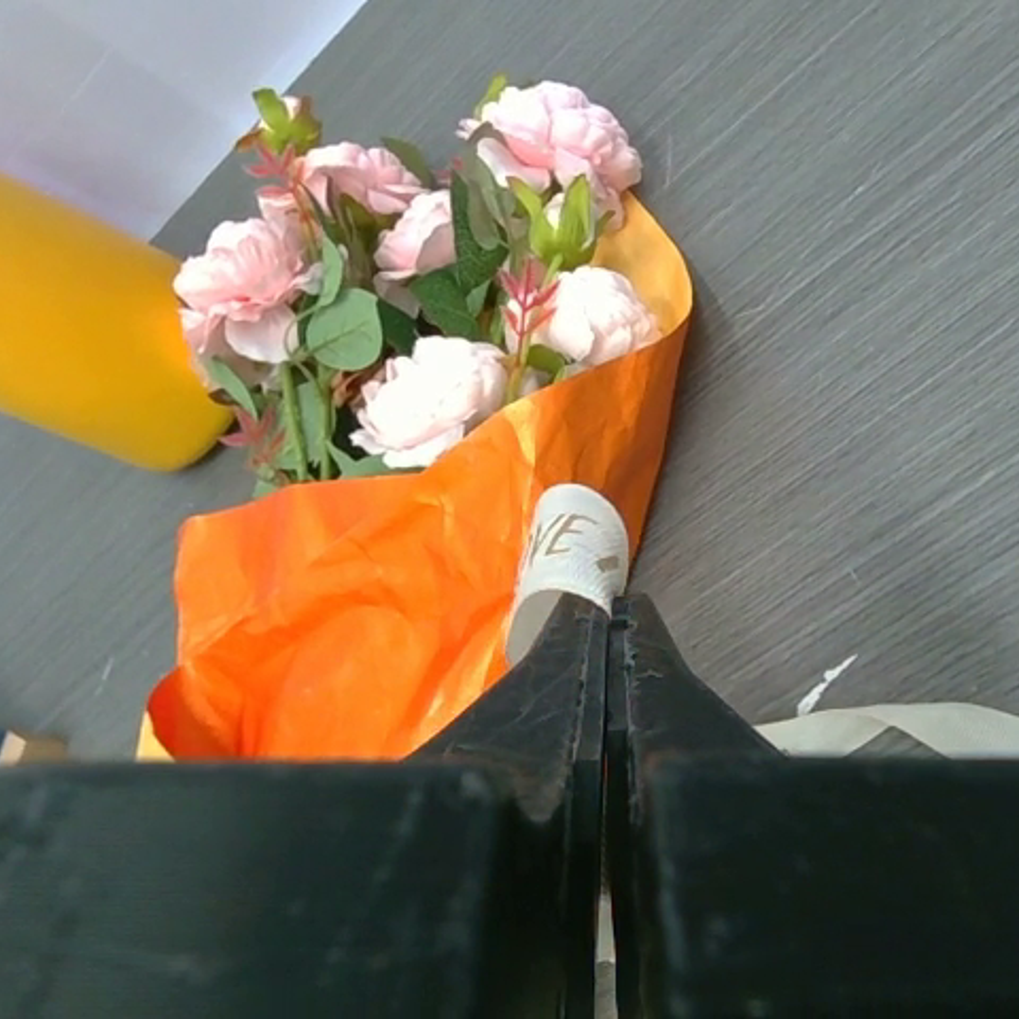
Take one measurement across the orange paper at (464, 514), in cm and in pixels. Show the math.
Physical span ≈ 25.1 cm
Endpoints: (160, 739), (680, 356)
Apparent span = √((680 − 160)² + (739 − 356)²) = 646 px
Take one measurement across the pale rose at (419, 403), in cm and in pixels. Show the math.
Physical span ≈ 5.9 cm
Endpoints: (364, 448), (490, 347)
Apparent span = √((490 − 364)² + (448 − 347)²) = 161 px
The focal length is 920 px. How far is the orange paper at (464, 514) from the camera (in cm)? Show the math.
Distance from the camera = focal length × physical span / apparent span = 920 × 25.1 / 646 = 35.7 cm
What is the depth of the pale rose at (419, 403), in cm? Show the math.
Distance from the camera = focal length × physical span / apparent span = 920 × 5.9 / 161 = 33.7 cm
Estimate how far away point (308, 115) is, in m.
0.406
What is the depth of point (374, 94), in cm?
55.8
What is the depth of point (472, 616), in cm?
30.2
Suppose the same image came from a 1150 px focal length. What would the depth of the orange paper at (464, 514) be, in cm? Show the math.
Distance from the camera = focal length × physical span / apparent span = 1150 × 25.1 / 646 = 44.7 cm
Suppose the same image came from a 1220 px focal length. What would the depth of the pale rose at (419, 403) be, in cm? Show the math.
Distance from the camera = focal length × physical span / apparent span = 1220 × 5.9 / 161 = 44.7 cm
